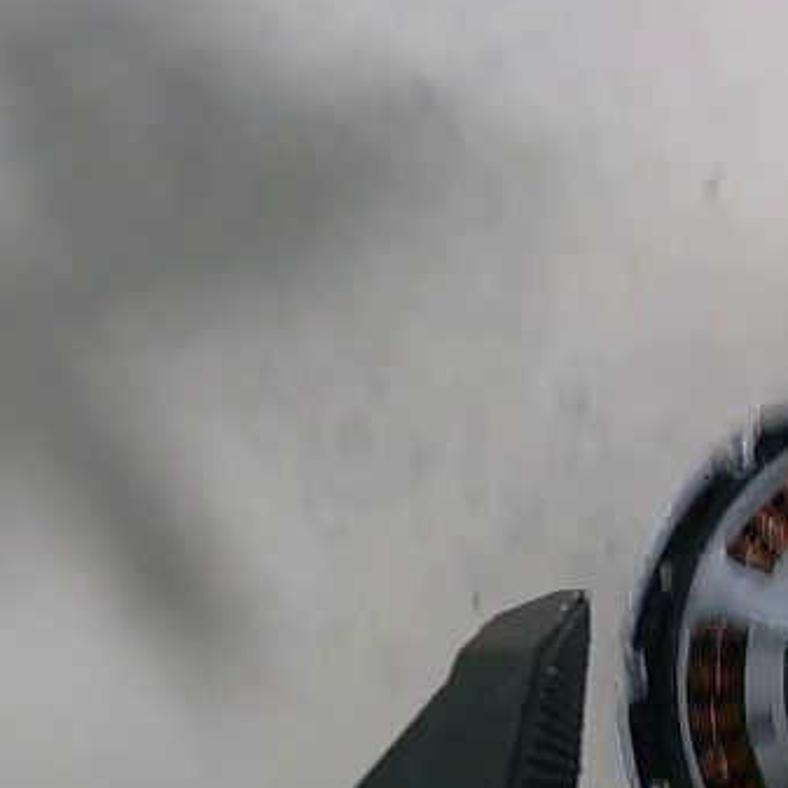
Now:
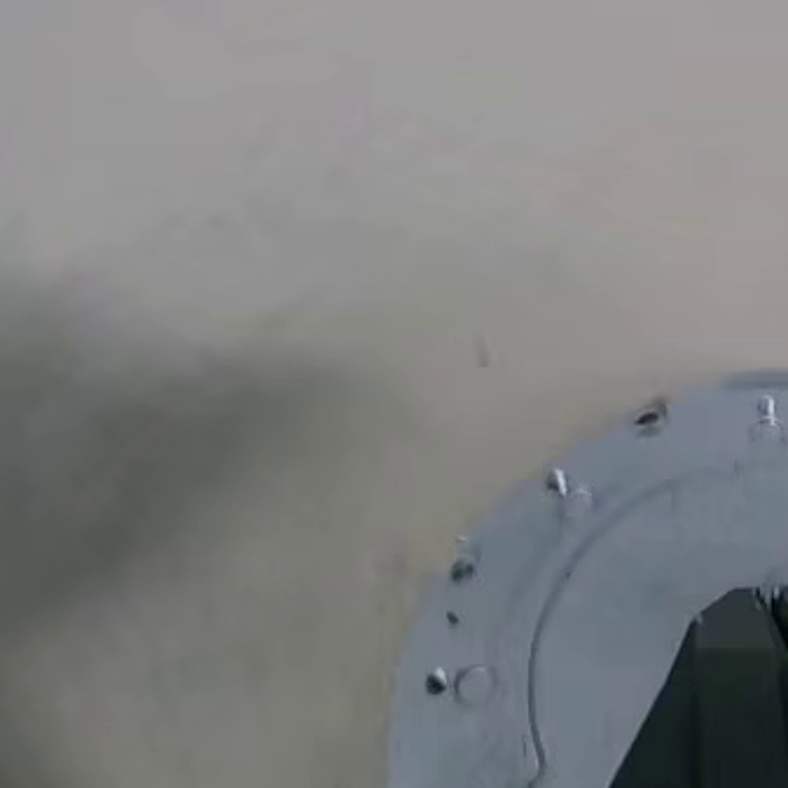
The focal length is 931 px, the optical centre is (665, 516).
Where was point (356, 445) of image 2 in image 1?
[564, 274]
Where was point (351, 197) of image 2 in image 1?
out of view
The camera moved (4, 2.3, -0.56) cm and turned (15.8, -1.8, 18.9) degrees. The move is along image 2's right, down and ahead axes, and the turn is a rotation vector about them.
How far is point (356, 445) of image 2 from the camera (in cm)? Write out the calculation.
Same point in image 1: (564, 274)
Lens distortion: small
Without the rotation = (564, 274) rotated by (-15.8, 1.8, -18.9) degrees = (566, 571)
Parallax in x = 566 - 356 = 210 px
Pixels from centre = 566 - 665 = -99 px
Depth = (focal length * move right - pixels from centre * move ahead) / parallax = (931 * 4 - (-99) * (-0.56)) / 210 = (3724 - 55.44) / 210 = 3668.56 / 210 = 17.5 cm
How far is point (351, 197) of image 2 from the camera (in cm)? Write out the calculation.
Same point in image 1: out of view, so can't triangulate
Depth by eye: about 21.0 cm
